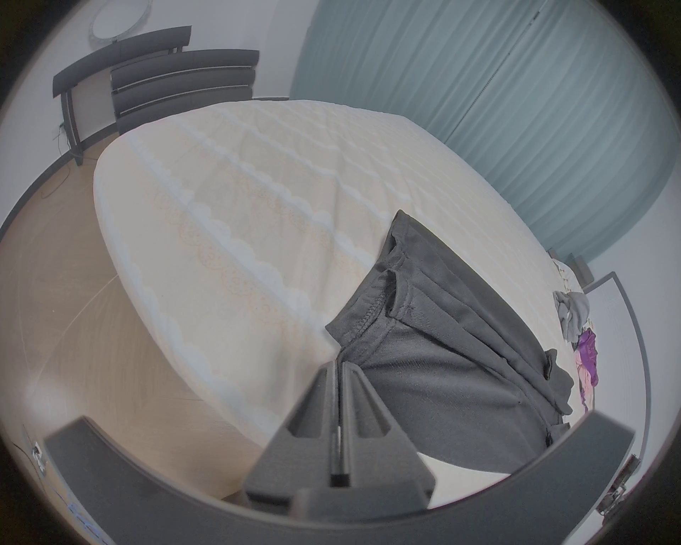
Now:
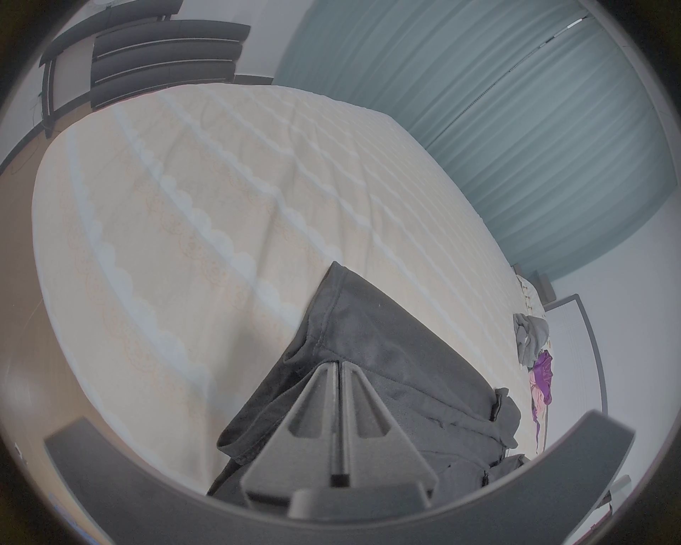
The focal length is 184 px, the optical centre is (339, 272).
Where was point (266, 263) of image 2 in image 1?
[339, 222]
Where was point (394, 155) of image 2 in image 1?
[418, 150]
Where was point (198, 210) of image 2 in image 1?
[277, 185]
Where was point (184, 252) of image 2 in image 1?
[273, 211]
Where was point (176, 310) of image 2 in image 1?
[271, 250]
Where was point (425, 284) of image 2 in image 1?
[466, 251]
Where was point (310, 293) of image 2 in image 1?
[376, 245]
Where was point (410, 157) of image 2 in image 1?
[433, 151]
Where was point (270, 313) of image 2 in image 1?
[347, 256]
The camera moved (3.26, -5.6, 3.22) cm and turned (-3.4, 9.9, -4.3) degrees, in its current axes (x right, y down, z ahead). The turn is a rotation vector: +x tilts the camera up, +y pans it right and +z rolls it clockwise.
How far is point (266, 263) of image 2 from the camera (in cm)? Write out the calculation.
Match in image 1: (339, 222)
Lens distortion: small
With the camera's turn undone = (339, 222) rotated by (3.4, -9.9, 4.3) degrees = (311, 208)
Parallax in y = 208 − 263 = -55 px
Pixels from centre = 208 − 272 = -64 px
Depth = (focal length × move down − pixels from centre × move ahead) / parallax = (184 × (-5.6) − (-64) × 3.22) / (-55) = (-1030.4 − (-206.08)) / (-55) = -824.32 / (-55) = 15.0 cm
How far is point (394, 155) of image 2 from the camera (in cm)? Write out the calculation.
Match in image 1: (418, 150)
Lens distortion: too large to triangulate
Depth ≈ 47.3 cm
